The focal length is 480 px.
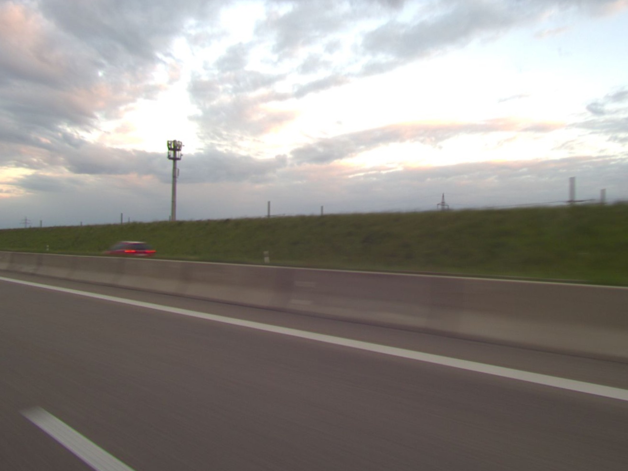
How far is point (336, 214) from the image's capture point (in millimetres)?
43230

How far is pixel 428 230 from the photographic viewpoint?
3420 cm

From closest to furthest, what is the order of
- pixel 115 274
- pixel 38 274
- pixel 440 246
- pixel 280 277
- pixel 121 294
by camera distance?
1. pixel 280 277
2. pixel 121 294
3. pixel 115 274
4. pixel 38 274
5. pixel 440 246

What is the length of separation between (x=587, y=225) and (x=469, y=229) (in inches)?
284

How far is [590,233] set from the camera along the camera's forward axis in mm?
26458

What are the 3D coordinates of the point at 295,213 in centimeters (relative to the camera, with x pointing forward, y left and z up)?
(4796, 180, 214)

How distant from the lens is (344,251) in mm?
36575

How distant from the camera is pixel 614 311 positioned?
5.39 meters

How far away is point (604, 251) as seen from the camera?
24.5m

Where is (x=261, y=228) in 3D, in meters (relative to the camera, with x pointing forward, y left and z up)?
(48.32, 5.23, 0.75)

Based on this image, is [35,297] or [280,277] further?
[35,297]

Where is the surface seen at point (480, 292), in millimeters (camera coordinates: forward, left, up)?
(6525, -2316, -764)

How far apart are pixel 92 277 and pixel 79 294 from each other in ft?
10.0

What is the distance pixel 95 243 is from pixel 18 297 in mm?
63135

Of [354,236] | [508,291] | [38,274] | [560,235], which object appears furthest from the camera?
[354,236]

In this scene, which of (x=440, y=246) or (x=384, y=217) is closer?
(x=440, y=246)

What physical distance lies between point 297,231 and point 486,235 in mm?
18026

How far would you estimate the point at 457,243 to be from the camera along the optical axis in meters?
31.2

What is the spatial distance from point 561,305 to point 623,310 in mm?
662

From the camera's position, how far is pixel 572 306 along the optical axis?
222 inches

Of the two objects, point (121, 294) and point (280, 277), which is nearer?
point (280, 277)

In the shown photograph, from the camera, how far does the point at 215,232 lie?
5300 cm

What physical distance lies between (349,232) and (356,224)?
1187 millimetres
